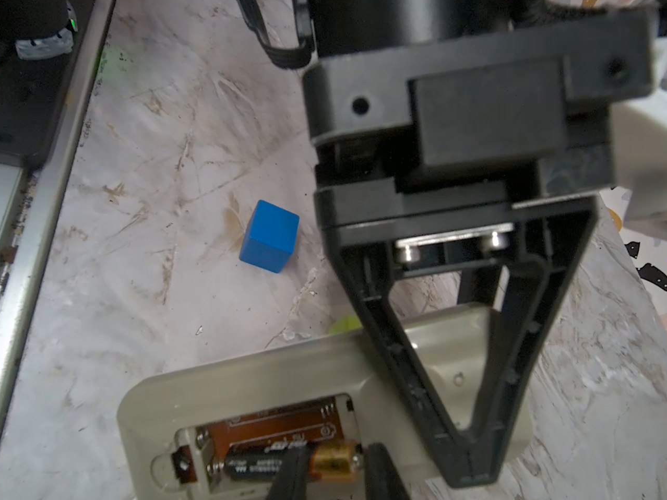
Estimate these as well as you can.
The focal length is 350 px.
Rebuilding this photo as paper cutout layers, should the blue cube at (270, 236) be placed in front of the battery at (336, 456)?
No
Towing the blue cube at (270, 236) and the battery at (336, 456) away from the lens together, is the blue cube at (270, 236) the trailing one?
No
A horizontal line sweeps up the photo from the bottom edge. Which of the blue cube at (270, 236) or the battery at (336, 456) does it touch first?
The battery
